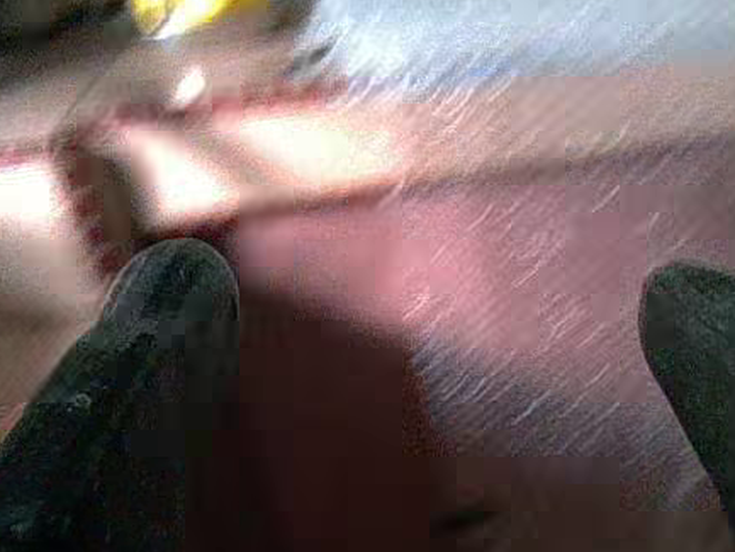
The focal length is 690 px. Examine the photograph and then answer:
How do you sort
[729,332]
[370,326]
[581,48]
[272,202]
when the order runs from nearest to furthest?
1. [729,332]
2. [581,48]
3. [272,202]
4. [370,326]

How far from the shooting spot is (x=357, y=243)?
50.2cm

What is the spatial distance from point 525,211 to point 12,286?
1.073ft

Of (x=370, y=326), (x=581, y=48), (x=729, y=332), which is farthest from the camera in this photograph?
(x=370, y=326)

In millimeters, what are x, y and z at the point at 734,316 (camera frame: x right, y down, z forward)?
(45, 5, 82)

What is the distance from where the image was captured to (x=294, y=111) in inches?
16.59

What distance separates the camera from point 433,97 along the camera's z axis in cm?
41.5

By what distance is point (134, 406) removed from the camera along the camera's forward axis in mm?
68

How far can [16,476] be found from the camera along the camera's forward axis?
59 mm

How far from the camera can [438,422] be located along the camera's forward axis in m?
0.563

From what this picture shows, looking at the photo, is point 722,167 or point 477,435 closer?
point 722,167

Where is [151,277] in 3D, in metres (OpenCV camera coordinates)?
(-0.028, 0.000, 0.090)

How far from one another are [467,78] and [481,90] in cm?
1.2

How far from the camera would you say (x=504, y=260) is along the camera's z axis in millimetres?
489

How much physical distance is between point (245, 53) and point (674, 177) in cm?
32.1

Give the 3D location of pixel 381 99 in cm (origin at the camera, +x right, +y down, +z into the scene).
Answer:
(0.8, -10.8, 41.6)

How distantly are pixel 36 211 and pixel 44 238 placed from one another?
0.017m

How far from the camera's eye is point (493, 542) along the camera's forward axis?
0.639m

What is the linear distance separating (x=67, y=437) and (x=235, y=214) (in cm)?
41.8

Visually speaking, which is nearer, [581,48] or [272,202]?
[581,48]

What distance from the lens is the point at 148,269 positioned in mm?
92

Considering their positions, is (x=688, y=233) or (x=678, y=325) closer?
(x=678, y=325)

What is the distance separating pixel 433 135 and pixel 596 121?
110 mm
